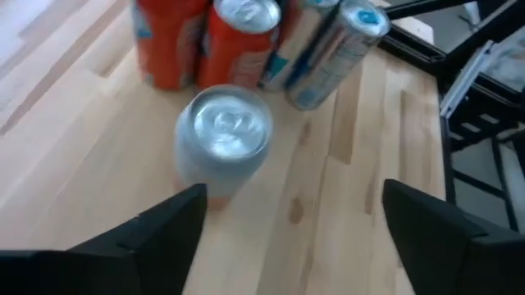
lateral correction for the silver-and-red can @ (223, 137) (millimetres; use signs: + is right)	-37
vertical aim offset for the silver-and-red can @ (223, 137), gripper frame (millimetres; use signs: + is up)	4
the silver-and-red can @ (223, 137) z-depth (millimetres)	173
